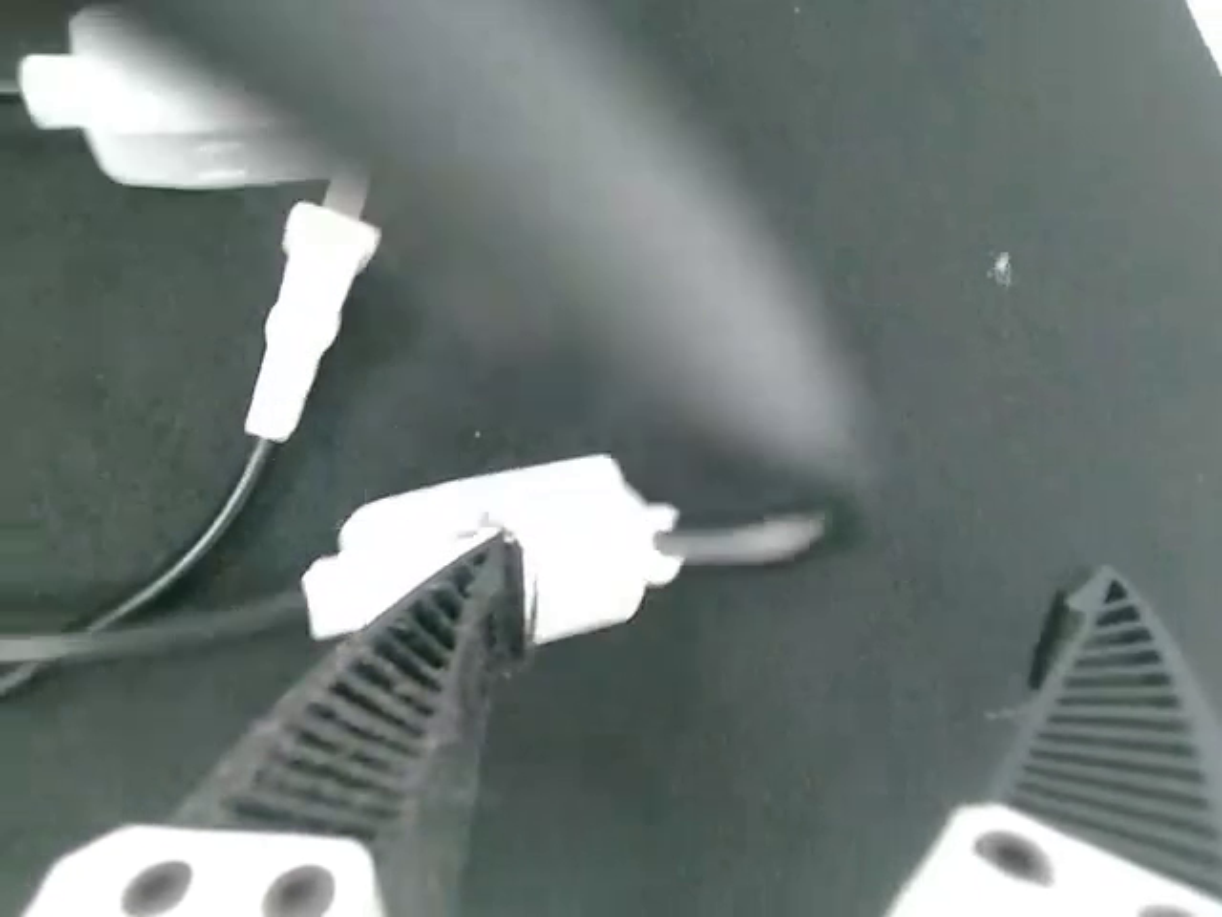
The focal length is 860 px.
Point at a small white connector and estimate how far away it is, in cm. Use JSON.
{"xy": [308, 316], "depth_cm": 15.9}
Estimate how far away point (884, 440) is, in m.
0.20
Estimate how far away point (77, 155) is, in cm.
14.9
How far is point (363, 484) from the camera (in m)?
0.16
